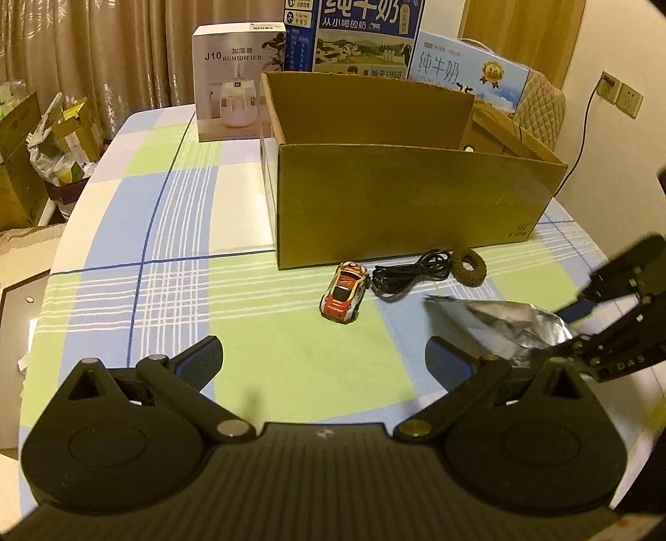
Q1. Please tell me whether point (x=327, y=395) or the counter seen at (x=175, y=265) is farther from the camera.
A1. counter seen at (x=175, y=265)

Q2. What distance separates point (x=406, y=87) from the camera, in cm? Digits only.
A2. 37.8

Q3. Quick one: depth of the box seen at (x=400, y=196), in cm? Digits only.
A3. 25.2

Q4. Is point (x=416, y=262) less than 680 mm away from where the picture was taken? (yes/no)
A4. Yes.

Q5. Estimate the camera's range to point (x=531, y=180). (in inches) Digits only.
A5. 10.8

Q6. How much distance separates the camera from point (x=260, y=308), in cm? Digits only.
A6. 26.0

